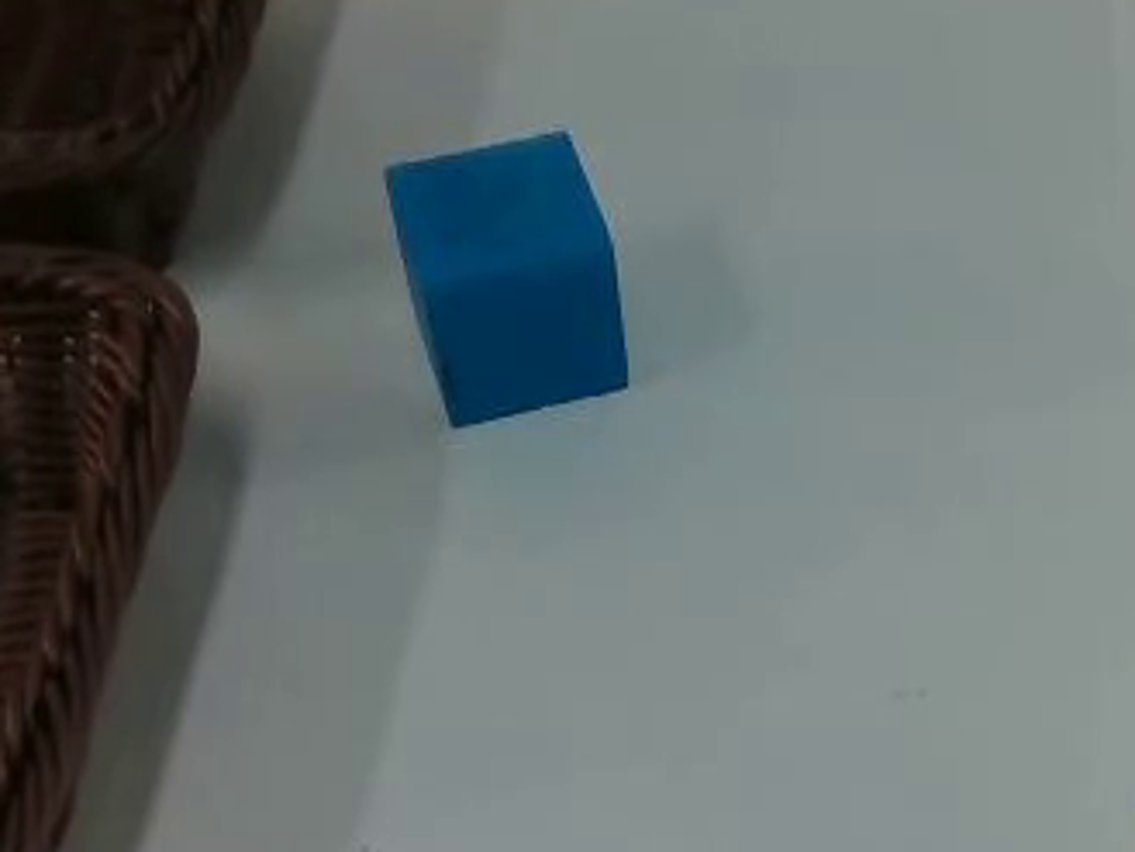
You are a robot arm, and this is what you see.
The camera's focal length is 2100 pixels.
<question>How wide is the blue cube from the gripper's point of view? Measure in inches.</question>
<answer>2.0 inches</answer>
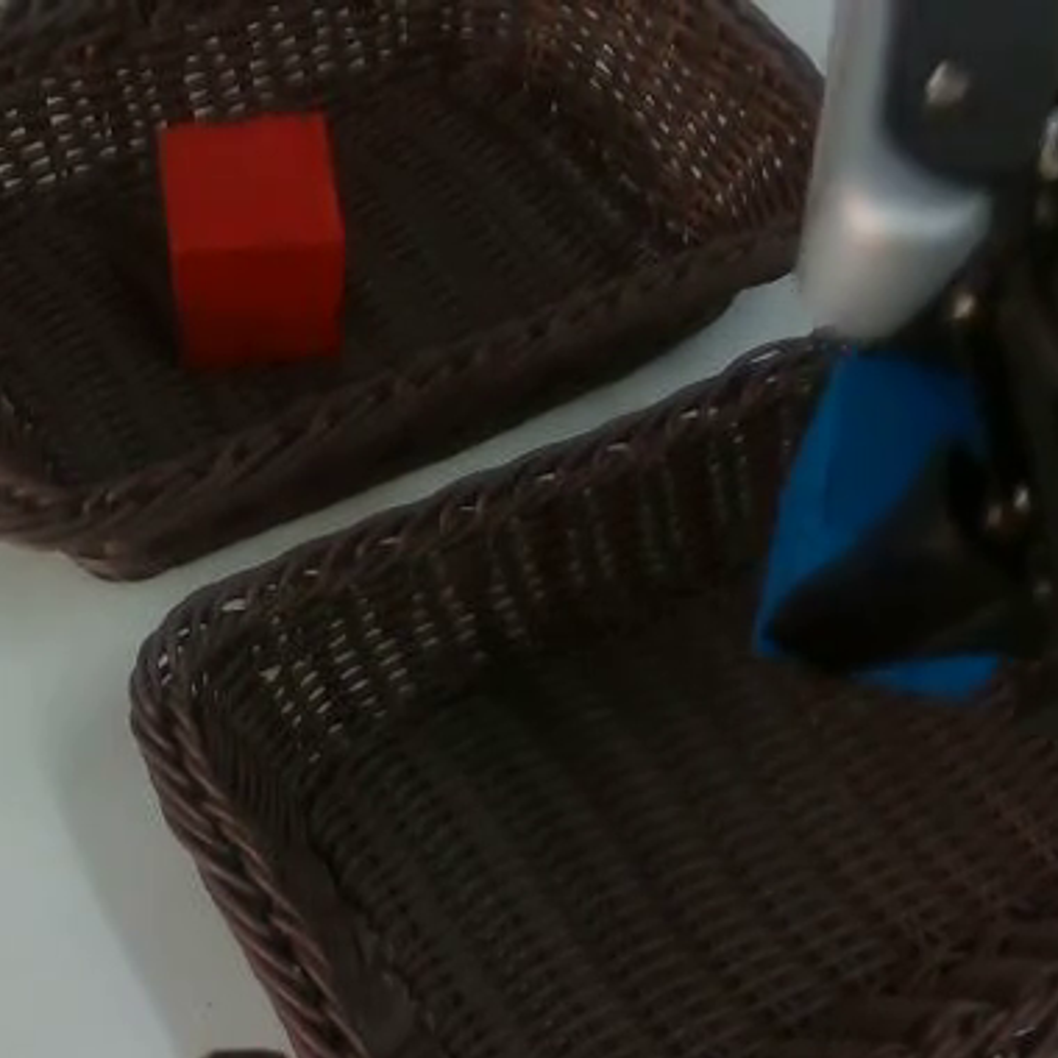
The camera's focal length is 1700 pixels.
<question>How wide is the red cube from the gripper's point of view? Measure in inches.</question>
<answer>1.9 inches</answer>
